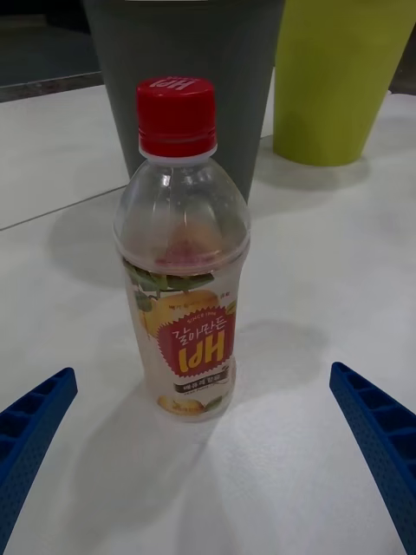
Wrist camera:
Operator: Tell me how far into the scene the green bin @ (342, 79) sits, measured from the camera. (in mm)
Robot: In this image, the depth of the green bin @ (342, 79) is roughly 467 millimetres.
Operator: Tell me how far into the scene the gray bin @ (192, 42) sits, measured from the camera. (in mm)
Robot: In this image, the depth of the gray bin @ (192, 42) is roughly 280 millimetres.
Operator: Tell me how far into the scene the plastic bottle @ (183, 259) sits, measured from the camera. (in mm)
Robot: In this image, the depth of the plastic bottle @ (183, 259) is roughly 149 millimetres.
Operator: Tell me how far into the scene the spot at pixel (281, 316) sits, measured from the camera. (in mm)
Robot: In this image, the depth of the spot at pixel (281, 316) is roughly 322 millimetres.
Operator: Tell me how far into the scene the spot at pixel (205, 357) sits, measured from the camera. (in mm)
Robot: In this image, the depth of the spot at pixel (205, 357) is roughly 201 millimetres.
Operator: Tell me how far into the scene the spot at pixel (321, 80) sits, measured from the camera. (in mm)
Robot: In this image, the depth of the spot at pixel (321, 80) is roughly 474 millimetres.
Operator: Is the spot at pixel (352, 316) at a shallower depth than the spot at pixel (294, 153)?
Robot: yes
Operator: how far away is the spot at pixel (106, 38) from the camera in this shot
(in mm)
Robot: The camera's distance to the spot at pixel (106, 38) comes out to 300 millimetres.
